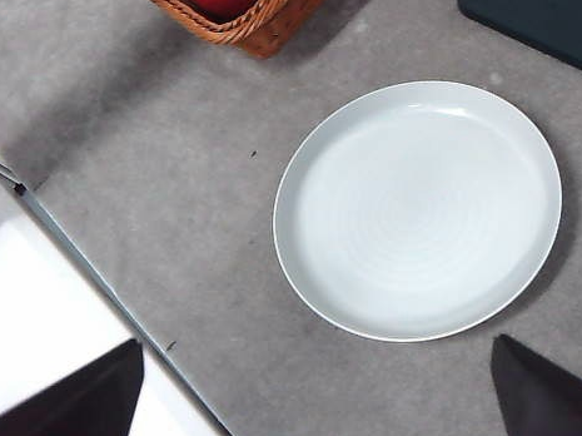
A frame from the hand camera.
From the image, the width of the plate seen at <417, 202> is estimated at 185 millimetres.
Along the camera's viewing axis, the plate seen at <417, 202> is 378 millimetres out.
